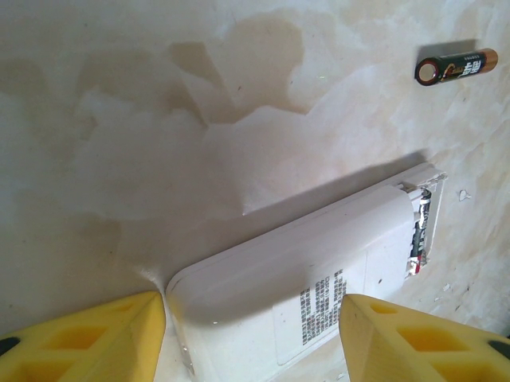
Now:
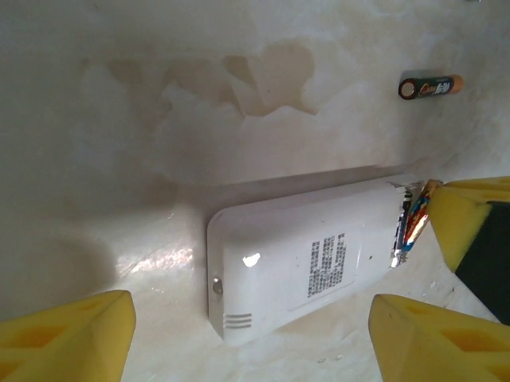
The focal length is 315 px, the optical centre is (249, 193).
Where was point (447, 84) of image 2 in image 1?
[478, 63]
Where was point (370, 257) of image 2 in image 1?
[380, 280]
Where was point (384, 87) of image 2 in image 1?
[397, 71]
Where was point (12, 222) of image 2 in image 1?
out of view
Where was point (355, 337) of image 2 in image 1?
hidden
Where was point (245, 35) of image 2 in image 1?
[199, 11]
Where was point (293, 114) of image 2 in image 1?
[276, 116]
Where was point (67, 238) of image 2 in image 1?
out of view
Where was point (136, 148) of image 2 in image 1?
[49, 184]
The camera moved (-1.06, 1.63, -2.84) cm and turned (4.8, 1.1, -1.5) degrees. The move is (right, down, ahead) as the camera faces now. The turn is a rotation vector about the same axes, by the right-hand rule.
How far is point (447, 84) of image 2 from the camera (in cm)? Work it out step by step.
Match in image 1: (478, 63)
Lens distortion: small
Without the rotation = (478, 63) rotated by (-4.8, -1.1, 1.5) degrees = (465, 100)
Disparity in x = 465 - 447 = 18 px
Pixels from centre = 465 - 249 = 216 px
Depth = (focal length * move right - pixels from centre * move ahead) / disparity = (315 * (-1.06) - 216 * (-2.84)) / 18 = (-333.9 - (-613.44)) / 18 = 279.54 / 18 = 15.5 cm
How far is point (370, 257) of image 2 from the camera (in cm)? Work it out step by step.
Match in image 1: (380, 280)
Lens distortion: small
Without the rotation = (380, 280) rotated by (-4.8, -1.1, 1.5) degrees = (374, 312)
Disparity in y = 312 - 257 = 55 px
Pixels from centre = 312 - 193 = 119 px
Depth = (focal length * move down - pixels from centre * move ahead) / disparity = (315 * 1.63 - 119 * (-2.84)) / 55 = (513.45 - (-337.96)) / 55 = 851.41 / 55 = 15.5 cm
